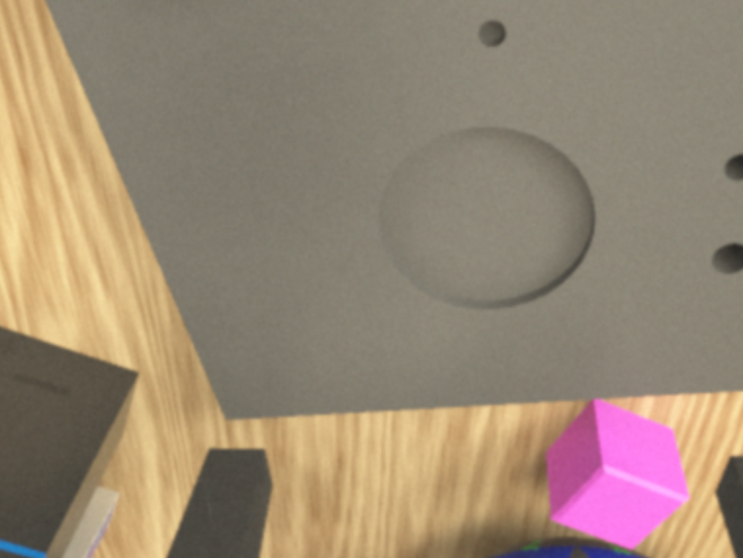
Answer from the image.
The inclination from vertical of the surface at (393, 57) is 90°.
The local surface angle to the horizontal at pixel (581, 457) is 90°.
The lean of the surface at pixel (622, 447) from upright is 0°.
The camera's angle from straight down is 38°.
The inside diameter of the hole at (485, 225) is 2 inches.
